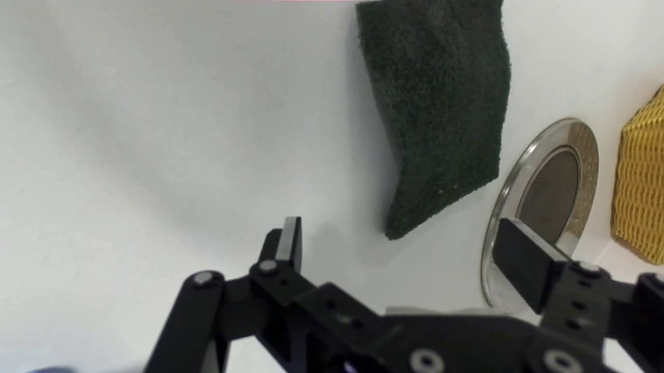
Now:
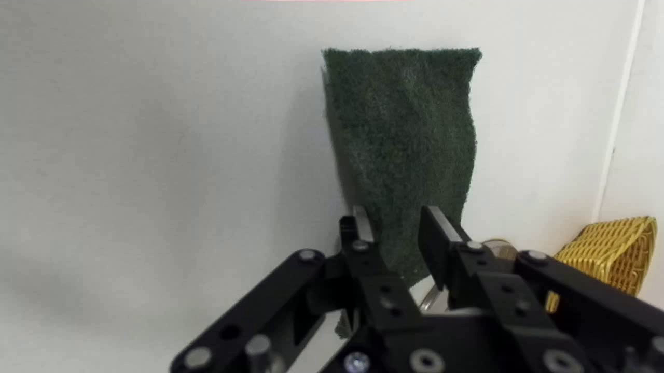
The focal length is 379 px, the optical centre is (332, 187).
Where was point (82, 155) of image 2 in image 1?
[271, 121]
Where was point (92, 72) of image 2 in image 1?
[267, 65]
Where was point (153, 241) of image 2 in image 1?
[318, 169]
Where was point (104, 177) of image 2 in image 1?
[285, 133]
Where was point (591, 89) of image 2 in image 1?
out of view
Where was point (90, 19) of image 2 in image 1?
[259, 29]
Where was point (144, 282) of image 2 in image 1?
[318, 197]
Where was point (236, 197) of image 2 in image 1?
[361, 128]
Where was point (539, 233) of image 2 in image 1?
[613, 102]
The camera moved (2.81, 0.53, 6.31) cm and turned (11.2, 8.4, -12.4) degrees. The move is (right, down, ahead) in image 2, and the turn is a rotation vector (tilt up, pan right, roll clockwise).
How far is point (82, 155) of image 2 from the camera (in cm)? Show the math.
Same point in image 1: (271, 121)
Lens distortion: small
With the camera's turn undone = (271, 121) rotated by (-11.2, -8.4, 12.4) degrees = (222, 177)
Shift in x = 222 − 82 = 140 px
Pixels from centre = 222 − 332 = -110 px
Depth = (focal length × move right − pixels from centre × move ahead) ÷ shift = (379 × 2.81 − (-110) × 6.31) ÷ 140 = (1064.99 − (-694.1)) ÷ 140 = 1759.09 ÷ 140 = 12.6 cm
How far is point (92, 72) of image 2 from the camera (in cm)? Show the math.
Same point in image 1: (267, 65)
Lens distortion: small
With the camera's turn undone = (267, 65) rotated by (-11.2, -8.4, 12.4) degrees = (232, 123)
Shift in x = 232 − 92 = 140 px
Pixels from centre = 232 − 332 = -100 px
Depth = (focal length × move right − pixels from centre × move ahead) ÷ shift = (379 × 2.81 − (-100) × 6.31) ÷ 140 = (1064.99 − (-631)) ÷ 140 = 1695.99 ÷ 140 = 12.1 cm
